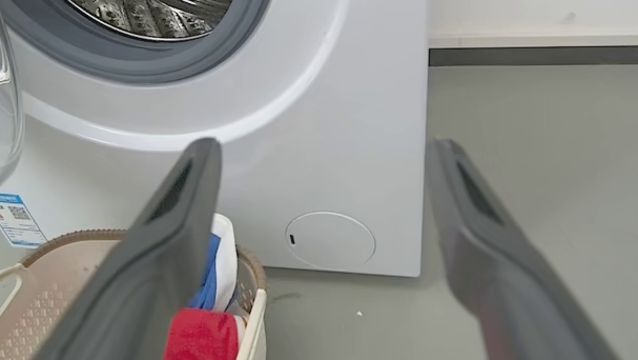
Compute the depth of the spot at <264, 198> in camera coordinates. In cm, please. 62.7 centimeters
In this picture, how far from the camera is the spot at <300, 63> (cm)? 51.1 centimeters
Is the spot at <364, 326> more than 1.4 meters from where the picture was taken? no
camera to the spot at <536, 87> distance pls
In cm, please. 102.7 centimeters
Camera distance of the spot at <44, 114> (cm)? 60.0 centimeters
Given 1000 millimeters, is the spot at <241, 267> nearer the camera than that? yes
